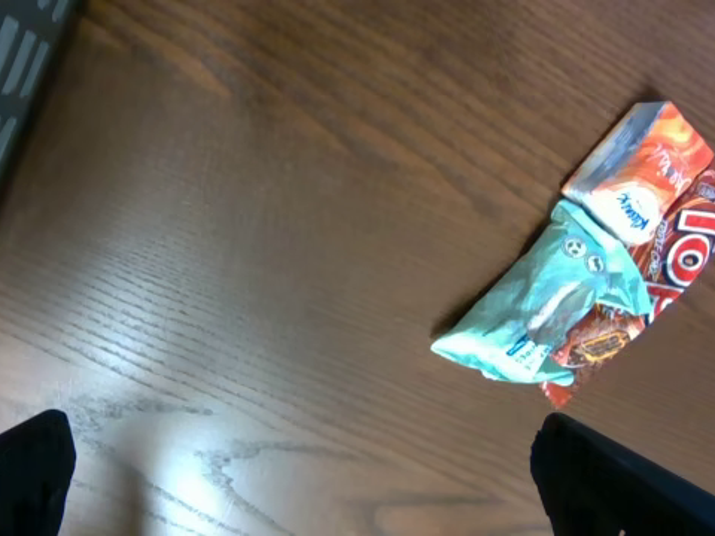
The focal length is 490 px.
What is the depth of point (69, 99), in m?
0.262
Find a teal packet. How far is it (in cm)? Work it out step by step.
Location: (575, 273)
Endpoints: (495, 378), (617, 242)
Span in pixels = √((617 - 495)² + (378 - 242)²) = 183 px
Actual span ≈ 11.0 cm
Distance = focal length × actual span / span in pixels = 490 × 11.0 / 183 = 29.5 cm
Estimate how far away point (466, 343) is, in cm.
29.6
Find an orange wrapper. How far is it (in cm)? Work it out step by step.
Location: (639, 170)
Endpoints: (600, 221), (683, 120)
Span in pixels = √((683 - 600)² + (221 - 120)²) = 131 px
Actual span ≈ 7.3 cm
Distance = focal length × actual span / span in pixels = 490 × 7.3 / 131 = 27.3 cm
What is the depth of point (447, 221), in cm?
30.4
